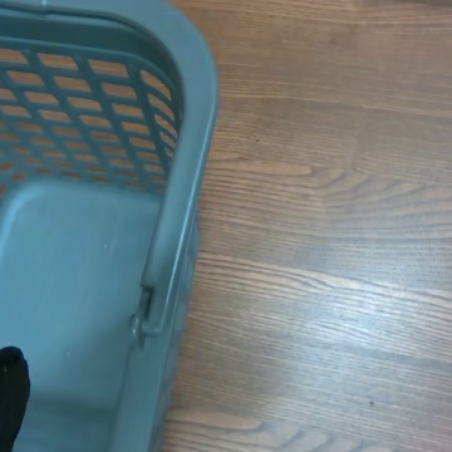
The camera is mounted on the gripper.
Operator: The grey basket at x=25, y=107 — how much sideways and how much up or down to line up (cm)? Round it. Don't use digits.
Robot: Left: seventeen centimetres, up: two centimetres.
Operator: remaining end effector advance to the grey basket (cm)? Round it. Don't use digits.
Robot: Twenty-five centimetres.
